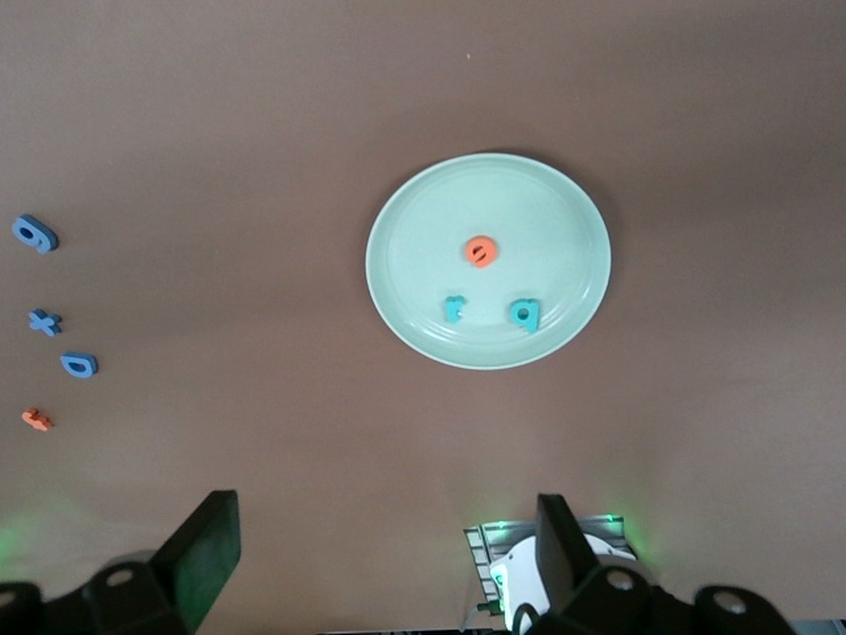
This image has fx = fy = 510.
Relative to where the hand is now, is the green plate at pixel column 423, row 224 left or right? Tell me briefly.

Should be right.

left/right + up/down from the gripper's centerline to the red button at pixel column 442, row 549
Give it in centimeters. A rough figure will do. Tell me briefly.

I can't see the red button here.

